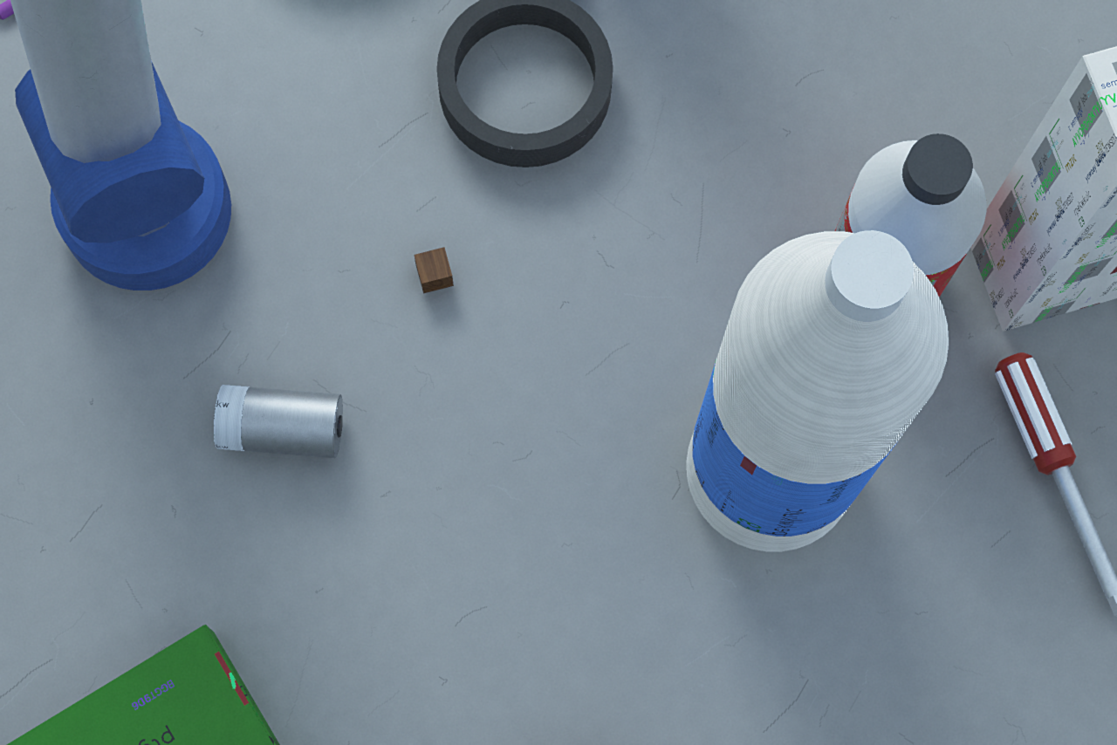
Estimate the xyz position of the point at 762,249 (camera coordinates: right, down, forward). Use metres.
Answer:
(0.109, -0.066, 1.029)

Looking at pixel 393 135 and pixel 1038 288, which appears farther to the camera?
pixel 393 135

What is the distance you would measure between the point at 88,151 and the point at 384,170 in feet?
0.640

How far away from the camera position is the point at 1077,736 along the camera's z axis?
37.73 inches

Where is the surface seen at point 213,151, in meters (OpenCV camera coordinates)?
(-0.187, -0.120, 1.041)

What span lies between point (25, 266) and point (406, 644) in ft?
0.945

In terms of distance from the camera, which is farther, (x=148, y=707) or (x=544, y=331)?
(x=544, y=331)

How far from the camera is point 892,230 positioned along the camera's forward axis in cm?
90.5

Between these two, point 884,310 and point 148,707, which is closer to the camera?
point 884,310

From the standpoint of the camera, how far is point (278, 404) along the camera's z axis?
3.176ft

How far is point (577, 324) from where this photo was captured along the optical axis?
3.332 feet

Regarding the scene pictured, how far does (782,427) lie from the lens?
2.521 feet

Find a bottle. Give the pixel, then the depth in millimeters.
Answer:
(813, 386), 742 millimeters

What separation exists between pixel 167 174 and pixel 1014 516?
18.09 inches

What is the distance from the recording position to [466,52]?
105.7 centimetres

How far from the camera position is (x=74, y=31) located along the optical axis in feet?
2.566

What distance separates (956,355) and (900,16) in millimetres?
198

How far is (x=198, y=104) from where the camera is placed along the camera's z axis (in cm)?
104.9
